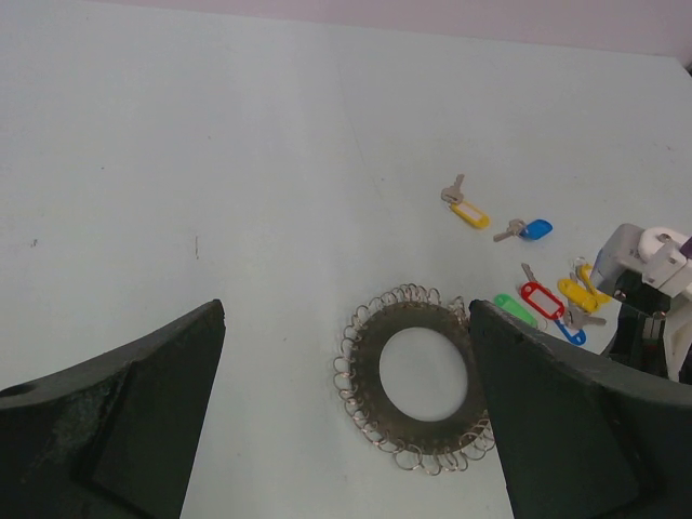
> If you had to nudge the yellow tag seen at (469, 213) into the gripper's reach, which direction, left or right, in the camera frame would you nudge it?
left
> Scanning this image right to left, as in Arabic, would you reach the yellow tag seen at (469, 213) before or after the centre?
before
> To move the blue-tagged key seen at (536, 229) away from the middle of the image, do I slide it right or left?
right
